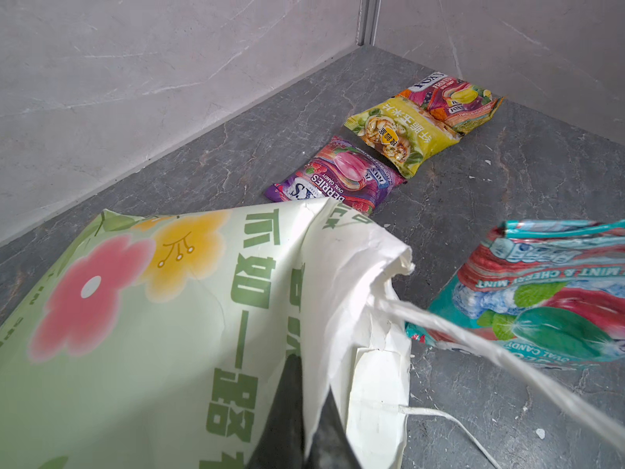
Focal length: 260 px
Prompt: Which one is less deep in the scene, the surface at (372,132) or the surface at (349,79)? Reply in plain English.
Response: It looks like the surface at (372,132) is nearer.

Prompt: How far away from the viewer does the surface at (264,300) sit (cm)? Reply in plain English.
Response: The camera is 11.7 cm from the surface at (264,300).

Prompt: camera to the surface at (56,140) distance pls
Use cm. Reply in plain English.
Response: 33.9 cm or so.

Prompt: I'd like the distance from the camera to the surface at (256,276). Use cm. Reply in plain English.
Response: Estimated at 12.1 cm.

Prompt: i need the depth for the surface at (57,79)
Use cm. Reply in plain English.
Response: The surface at (57,79) sits about 30.7 cm away.

Prompt: How far is the surface at (29,16) from where the picture was taken (cm)? Reply in plain English.
Response: It's 26.4 cm away.

